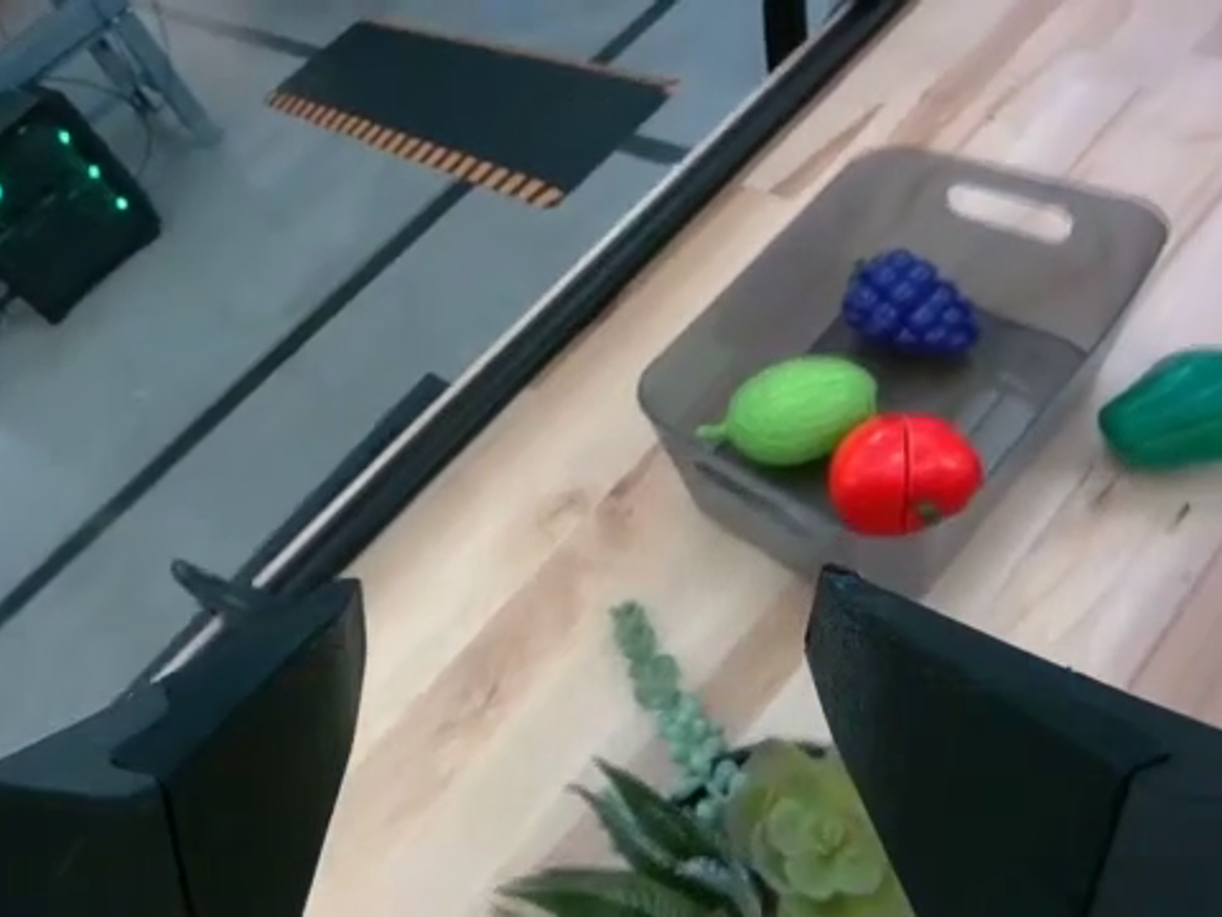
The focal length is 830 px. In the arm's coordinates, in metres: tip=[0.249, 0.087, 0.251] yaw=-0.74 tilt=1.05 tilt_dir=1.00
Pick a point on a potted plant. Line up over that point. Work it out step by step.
Potted plant: pixel (754, 844)
Going straight down, the gripper lands at: (698, 868)
Offset right in the image ≈ 0.016 m
Offset up in the image ≈ 0.013 m
Image right, in the arm's axes = (cos(yaw), sin(yaw)) = (cos(-0.74), sin(-0.74)) = (0.738, -0.674)
Image up, in the arm's axes = (-sin(yaw), cos(yaw)) = (0.674, 0.738)
Move = offset right · image right + offset up · image up = 0.016 · (0.738, -0.674) + 0.013 · (0.674, 0.738) = (0.021, -0.001) m
Goal = tip + move = (0.249, 0.087) + (0.021, -0.001) = (0.270, 0.086) m
Distance to move = √(0.021² + (-0.001)²) = 0.021 m
Lined up before moving (within 0.02 m)? 0.021 ≥ 0.02, so no
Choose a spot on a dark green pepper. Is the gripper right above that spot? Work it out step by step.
Dark green pepper: pixel (1190, 419)
Going straight down, the gripper lands at: (698, 868)
Offset right in the image ≈ 0.211 m
Offset up in the image ≈ 0.162 m
Image right, in the arm's axes = (cos(yaw), sin(yaw)) = (cos(-0.74), sin(-0.74)) = (0.738, -0.674)
Image up, in the arm's axes = (-sin(yaw), cos(yaw)) = (0.674, 0.738)
Move = offset right · image right + offset up · image up = 0.211 · (0.738, -0.674) + 0.162 · (0.674, 0.738) = (0.265, -0.023) m
Goal = tip + move = (0.249, 0.087) + (0.265, -0.023) = (0.514, 0.064) m
Distance to move = √(0.265² + (-0.023)²) = 0.266 m
Lined up (within 0.02 m)? 0.266 ≥ 0.02, so no
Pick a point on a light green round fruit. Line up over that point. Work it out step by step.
Light green round fruit: pixel (805, 398)
Going straight down, the gripper lands at: (698, 868)
Offset right in the image ≈ 0.073 m
Offset up in the image ≈ 0.205 m
Image right, in the arm's axes = (cos(yaw), sin(yaw)) = (cos(-0.74), sin(-0.74)) = (0.738, -0.674)
Image up, in the arm's axes = (-sin(yaw), cos(yaw)) = (0.674, 0.738)
Move = offset right · image right + offset up · image up = 0.073 · (0.738, -0.674) + 0.205 · (0.674, 0.738) = (0.192, 0.102) m
Goal = tip + move = (0.249, 0.087) + (0.192, 0.102) = (0.441, 0.189) m
Distance to move = √(0.192² + 0.102²) = 0.217 m
Lined up before moving (within 0.02 m)? 0.217 ≥ 0.02, so no
